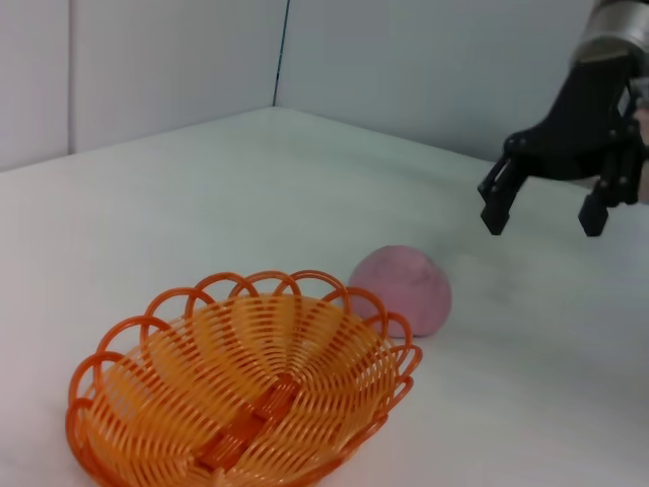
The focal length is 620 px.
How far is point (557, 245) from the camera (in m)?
0.554
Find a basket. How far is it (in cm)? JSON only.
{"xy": [244, 390], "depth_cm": 29.5}
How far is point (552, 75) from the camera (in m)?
0.737
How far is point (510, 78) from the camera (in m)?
0.752
